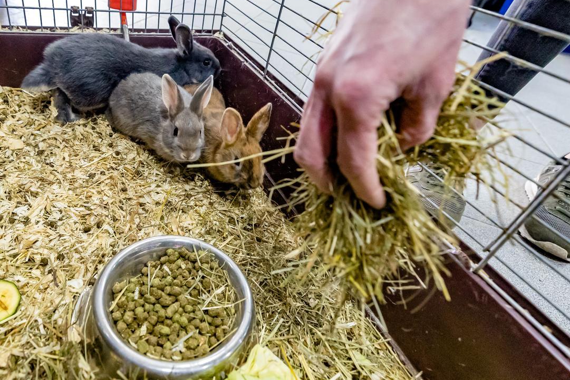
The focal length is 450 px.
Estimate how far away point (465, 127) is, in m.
0.373
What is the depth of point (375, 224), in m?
0.359
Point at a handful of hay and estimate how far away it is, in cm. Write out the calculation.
Pixel: (404, 214)
Edges: (303, 279), (496, 57)
Size in pixels = √((496 − 303)² + (279 − 57)²) = 294 px
True size ≈ 24.5 cm
Distance = focal length × true size / size in pixels = 450 × 24.5 / 294 = 37.5 cm
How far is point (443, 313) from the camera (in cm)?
49.2
